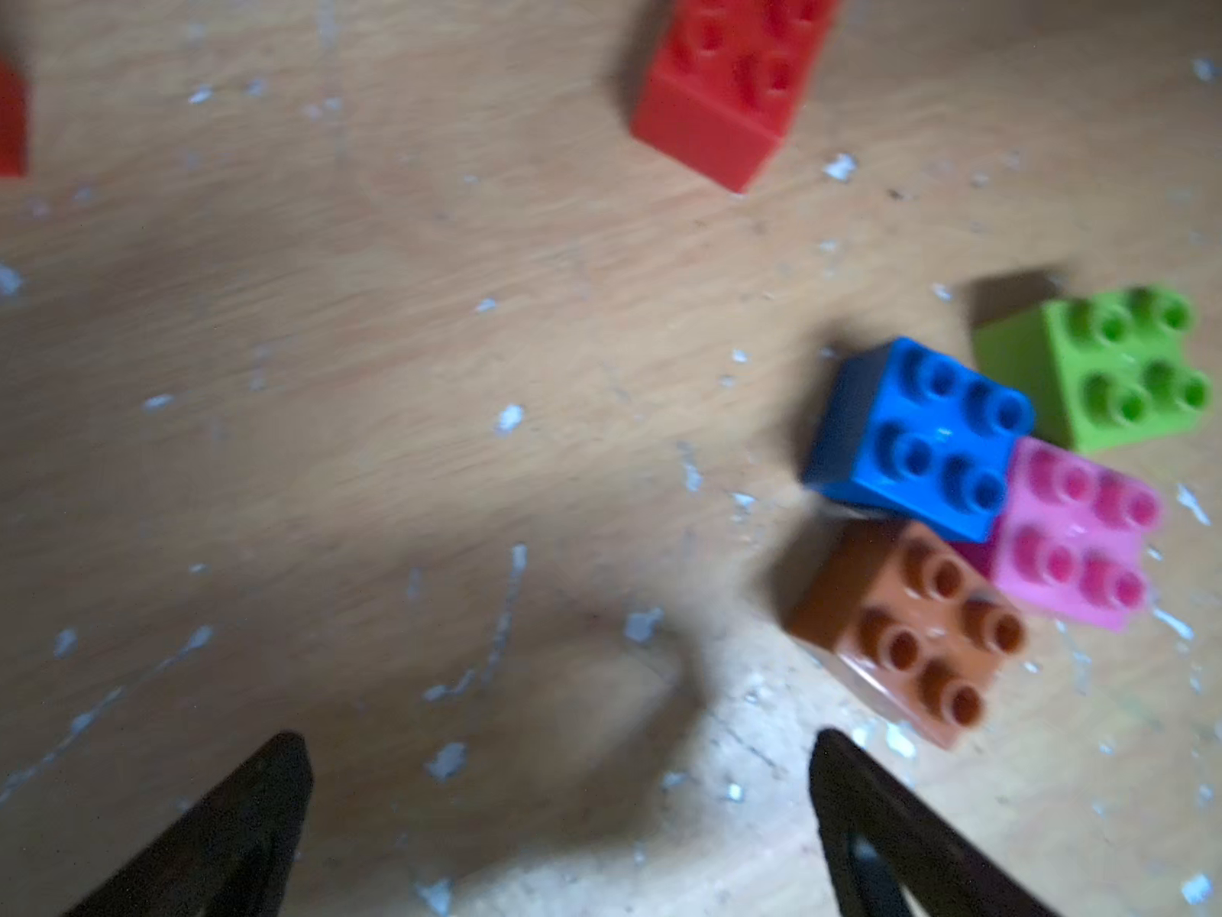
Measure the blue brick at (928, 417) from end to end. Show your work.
Real span ~ 3.2 cm
Edge pixels: (894, 511), (951, 357)
Apparent span = sqrt((951 - 894)**2 + (511 - 357)**2) = 164 px
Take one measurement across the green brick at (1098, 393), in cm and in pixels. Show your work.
Real span ~ 3.1 cm
Edge pixels: (1078, 300), (1110, 446)
Apparent span = sqrt((1110 - 1078)**2 + (446 - 300)**2) = 149 px
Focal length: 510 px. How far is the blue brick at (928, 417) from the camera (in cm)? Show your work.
Distance = focal length * real span / apparent span = 510 * 3.2 / 164 = 10.0 cm
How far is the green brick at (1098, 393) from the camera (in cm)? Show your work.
Distance = focal length * real span / apparent span = 510 * 3.1 / 149 = 10.6 cm
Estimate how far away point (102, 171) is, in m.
0.108
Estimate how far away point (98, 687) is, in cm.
10.2
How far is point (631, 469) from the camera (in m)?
0.118
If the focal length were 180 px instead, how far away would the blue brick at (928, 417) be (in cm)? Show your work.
Distance = focal length * real span / apparent span = 180 * 3.2 / 164 = 3.5 cm
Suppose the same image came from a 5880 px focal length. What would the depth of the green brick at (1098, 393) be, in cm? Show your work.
Distance = focal length * real span / apparent span = 5880 * 3.1 / 149 = 122.3 cm
